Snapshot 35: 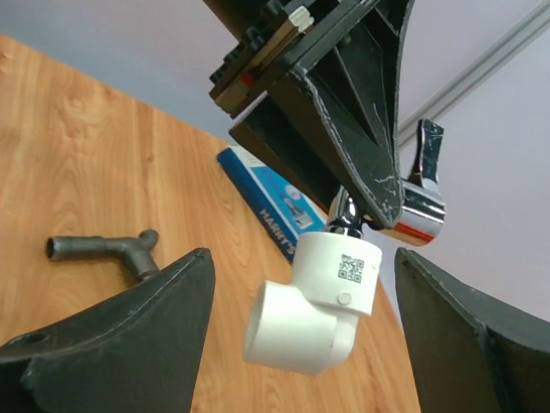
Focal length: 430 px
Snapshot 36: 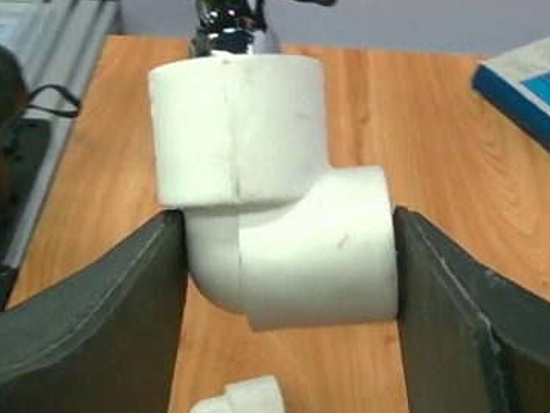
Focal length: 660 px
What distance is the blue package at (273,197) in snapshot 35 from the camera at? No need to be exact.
From the look of it, the blue package at (273,197) in snapshot 35 is 623 millimeters from the camera.
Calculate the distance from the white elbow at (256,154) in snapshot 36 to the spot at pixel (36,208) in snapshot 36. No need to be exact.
Going straight from the white elbow at (256,154) in snapshot 36 to the spot at pixel (36,208) in snapshot 36 covers 417 millimeters.
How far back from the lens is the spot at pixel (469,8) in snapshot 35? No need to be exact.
The range from the camera to the spot at pixel (469,8) in snapshot 35 is 685 millimeters.
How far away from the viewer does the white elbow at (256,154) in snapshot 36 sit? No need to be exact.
The camera sees the white elbow at (256,154) in snapshot 36 at a depth of 125 millimeters.
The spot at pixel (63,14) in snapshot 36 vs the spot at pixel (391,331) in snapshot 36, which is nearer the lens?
Between the spot at pixel (63,14) in snapshot 36 and the spot at pixel (391,331) in snapshot 36, the one that comes first in depth is the spot at pixel (391,331) in snapshot 36.
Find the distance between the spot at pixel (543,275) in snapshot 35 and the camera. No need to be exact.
The camera is separated from the spot at pixel (543,275) in snapshot 35 by 602 millimeters.
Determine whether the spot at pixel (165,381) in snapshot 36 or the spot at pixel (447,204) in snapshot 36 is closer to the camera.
Looking at the spot at pixel (165,381) in snapshot 36 and the spot at pixel (447,204) in snapshot 36, the camera sits closer to the spot at pixel (165,381) in snapshot 36.
